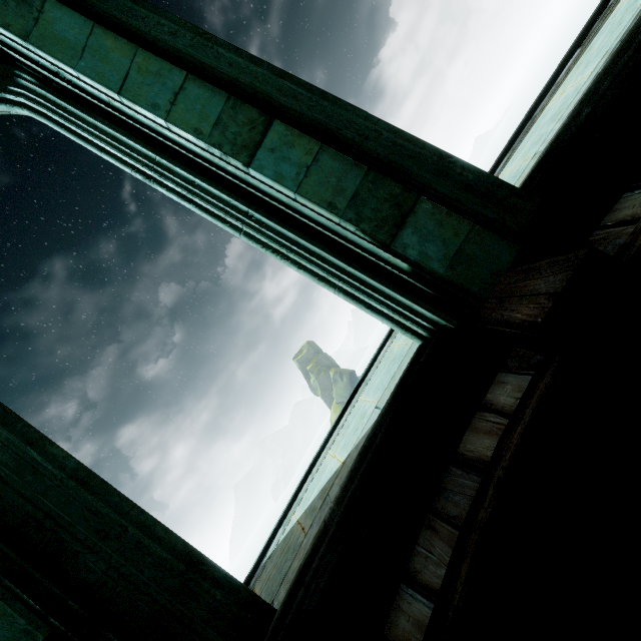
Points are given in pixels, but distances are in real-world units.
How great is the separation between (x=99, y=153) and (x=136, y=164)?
46cm

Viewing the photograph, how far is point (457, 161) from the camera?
2.37 metres

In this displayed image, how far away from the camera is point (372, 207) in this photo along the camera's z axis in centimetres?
223

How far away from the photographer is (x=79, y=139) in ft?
10.2

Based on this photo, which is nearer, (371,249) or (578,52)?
(371,249)

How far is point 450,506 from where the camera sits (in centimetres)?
210

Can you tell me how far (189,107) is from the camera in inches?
95.3

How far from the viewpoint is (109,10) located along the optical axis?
2.68 meters

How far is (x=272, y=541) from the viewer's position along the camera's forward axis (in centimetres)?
516

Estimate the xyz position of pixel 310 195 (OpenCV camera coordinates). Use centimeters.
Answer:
(-7, -89, 230)

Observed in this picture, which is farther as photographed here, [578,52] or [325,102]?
[578,52]

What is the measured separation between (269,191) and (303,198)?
35 centimetres

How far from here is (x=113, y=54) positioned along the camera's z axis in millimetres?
2502

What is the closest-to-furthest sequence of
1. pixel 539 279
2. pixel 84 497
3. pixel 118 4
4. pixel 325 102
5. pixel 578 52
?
pixel 539 279, pixel 84 497, pixel 325 102, pixel 118 4, pixel 578 52

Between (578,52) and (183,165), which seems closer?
(183,165)

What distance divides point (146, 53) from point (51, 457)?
10.1 ft

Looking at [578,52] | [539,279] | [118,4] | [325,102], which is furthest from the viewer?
[578,52]

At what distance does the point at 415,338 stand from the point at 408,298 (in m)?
0.35

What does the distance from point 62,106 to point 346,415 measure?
542 centimetres

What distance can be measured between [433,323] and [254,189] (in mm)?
1765

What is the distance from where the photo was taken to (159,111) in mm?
2465

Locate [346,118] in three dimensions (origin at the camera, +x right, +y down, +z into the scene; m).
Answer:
(0.20, -1.55, 2.46)

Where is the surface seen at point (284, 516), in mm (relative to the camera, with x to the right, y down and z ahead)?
(-594, 3269, 5352)
